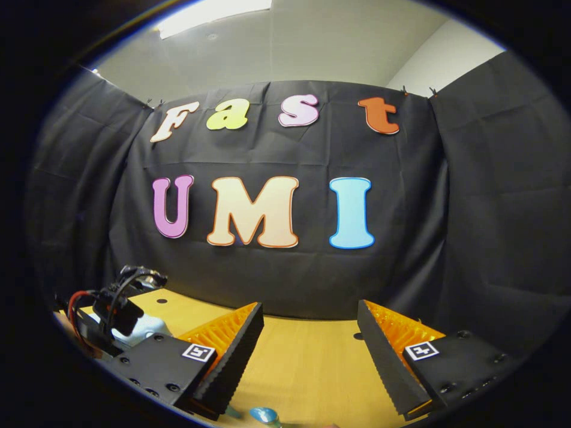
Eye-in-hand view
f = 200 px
Prompt: So which is further, the table located at (x=300, y=364) or the surface at (x=284, y=180)?
Response: The surface at (x=284, y=180), by depth.

Prompt: How far off is the surface at (x=310, y=220) from whoever took this picture (centimetres)?
Response: The depth is 73.2 centimeters.

Prompt: I want to know how far the surface at (x=459, y=136) is from the camera. I need it in centimetres.
Response: 50.5 centimeters, roughly.

Prompt: Is the surface at (x=188, y=162) more than 170 centimeters from where the picture was taken?
Response: No.

Prompt: For this image, determine the depth of the surface at (x=301, y=186). I need it in centimetres.
Response: Estimated at 75.8 centimeters.

Prompt: In this picture, how far from the camera is the surface at (x=433, y=313) (centimetres)?
Response: Estimated at 57.7 centimeters.

Prompt: what depth is the surface at (x=469, y=171) at
I need it in centimetres.
Response: Roughly 47.5 centimeters from the viewpoint.

